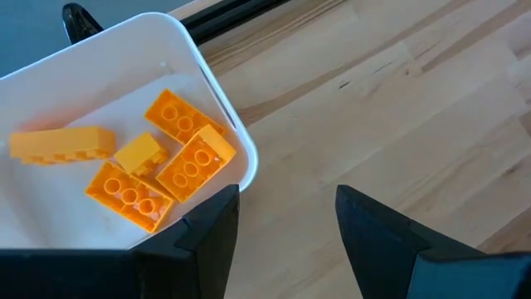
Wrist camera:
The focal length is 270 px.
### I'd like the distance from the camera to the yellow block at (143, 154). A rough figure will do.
About 21 cm

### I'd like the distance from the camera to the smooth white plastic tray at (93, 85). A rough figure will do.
About 22 cm

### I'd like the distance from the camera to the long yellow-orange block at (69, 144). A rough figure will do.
About 21 cm

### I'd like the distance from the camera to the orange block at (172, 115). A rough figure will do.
About 23 cm

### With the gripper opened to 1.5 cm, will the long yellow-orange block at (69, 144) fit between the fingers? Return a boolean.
False

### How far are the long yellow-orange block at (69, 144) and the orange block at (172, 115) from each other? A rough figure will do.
About 8 cm

